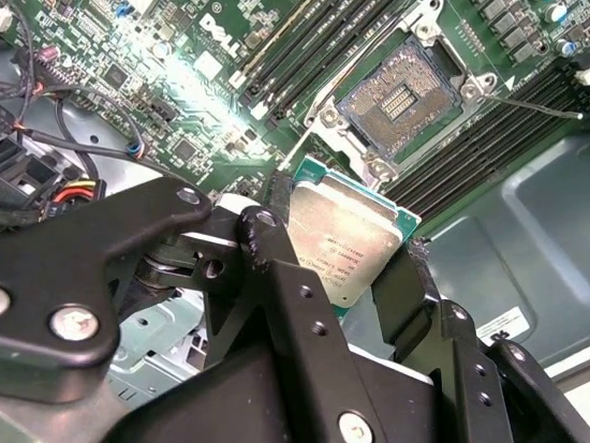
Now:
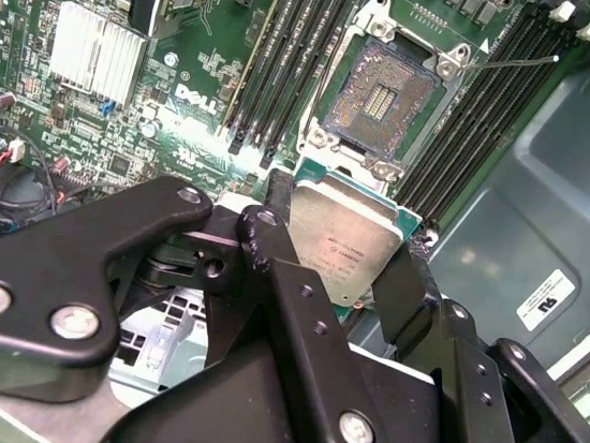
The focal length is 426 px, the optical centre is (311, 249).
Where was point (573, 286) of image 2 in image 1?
[528, 326]
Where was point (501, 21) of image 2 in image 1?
[532, 65]
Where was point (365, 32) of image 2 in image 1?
[408, 29]
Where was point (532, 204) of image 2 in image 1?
[507, 242]
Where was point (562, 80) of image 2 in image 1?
[563, 138]
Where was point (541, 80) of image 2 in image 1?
[546, 132]
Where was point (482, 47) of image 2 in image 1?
[507, 83]
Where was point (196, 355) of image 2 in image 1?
hidden
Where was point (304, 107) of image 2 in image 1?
[325, 82]
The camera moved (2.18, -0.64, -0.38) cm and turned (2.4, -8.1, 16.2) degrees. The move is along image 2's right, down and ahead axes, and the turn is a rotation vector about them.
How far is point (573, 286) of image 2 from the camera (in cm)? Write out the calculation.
Match in image 1: (528, 326)
Lens distortion: small
With the camera's turn undone = (528, 326) rotated by (-2.4, 8.1, -16.2) degrees = (629, 273)
Disparity in x = 629 − 573 = 56 px
Pixels from centre = 629 − 311 = 318 px
Depth = (focal length × move right − pixels from centre × move ahead) / disparity = (426 × 2.18 − 318 × (-0.38)) / 56 = (928.68 − (-120.84)) / 56 = 1049.52 / 56 = 18.7 cm
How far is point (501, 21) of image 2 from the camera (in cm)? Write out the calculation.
Match in image 1: (532, 65)
Lens distortion: small
With the camera's turn undone = (532, 65) rotated by (-2.4, 8.1, -16.2) degrees = (545, 7)
Disparity in x = 545 − 501 = 44 px
Pixels from centre = 545 − 311 = 234 px
Depth = (focal length × move right − pixels from centre × move ahead) / disparity = (426 × 2.18 − 234 × (-0.38)) / 44 = (928.68 − (-88.92)) / 44 = 1017.6 / 44 = 23.1 cm
